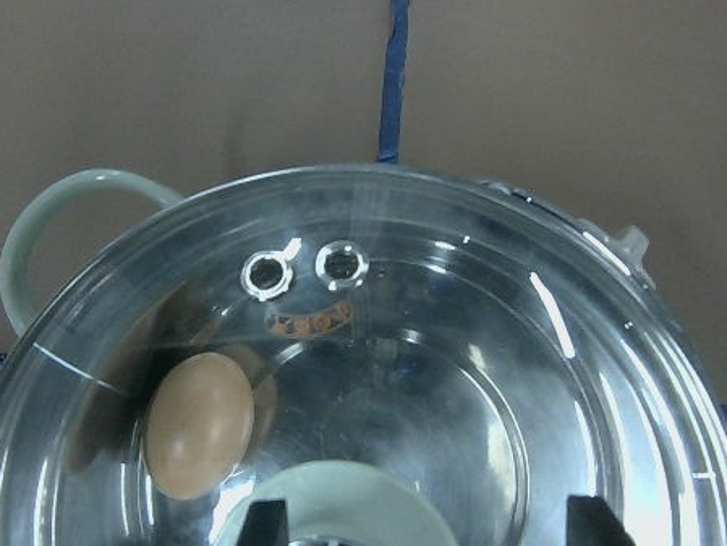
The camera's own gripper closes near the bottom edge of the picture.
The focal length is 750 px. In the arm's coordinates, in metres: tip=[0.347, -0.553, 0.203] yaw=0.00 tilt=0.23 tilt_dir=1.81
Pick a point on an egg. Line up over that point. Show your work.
Egg: pixel (201, 405)
Where the gripper would land: (423, 501)
Offset right in the picture: about -0.085 m
Offset up in the picture: about 0.020 m
Picture right, in the arm's axes = (cos(yaw), sin(yaw)) = (cos(0.00), sin(0.00)) = (1.000, 0.000)
Picture up, in the arm's axes = (-sin(yaw), cos(yaw)) = (0.000, 1.000)
Move = offset right * picture right + offset up * picture up = -0.085 * (1.000, 0.000) + 0.020 * (0.000, 1.000) = (-0.085, 0.020) m
Goal = tip + move = (0.347, -0.553) + (-0.085, 0.020) = (0.262, -0.533) m
Length of the move = sqrt((-0.085)^2 + 0.020^2) = 0.087 m
Lined up already (within 0.02 m)? 0.087 >= 0.02, so no
